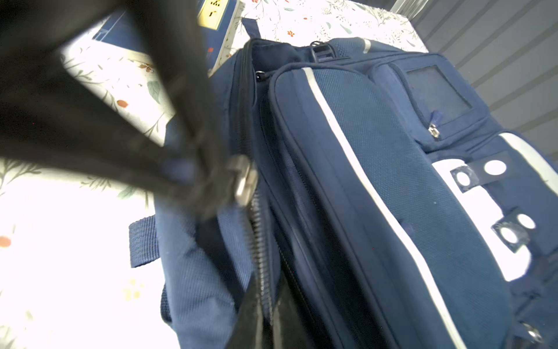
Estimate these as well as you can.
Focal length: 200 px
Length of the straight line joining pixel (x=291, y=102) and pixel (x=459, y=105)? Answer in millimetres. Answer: 223 millimetres
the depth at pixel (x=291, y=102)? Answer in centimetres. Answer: 13.1 centimetres
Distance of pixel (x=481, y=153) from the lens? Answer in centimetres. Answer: 19.9 centimetres
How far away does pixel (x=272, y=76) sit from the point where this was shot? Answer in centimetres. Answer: 13.8 centimetres
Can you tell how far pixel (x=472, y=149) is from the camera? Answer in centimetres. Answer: 20.2 centimetres
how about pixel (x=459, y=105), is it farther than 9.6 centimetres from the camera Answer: yes
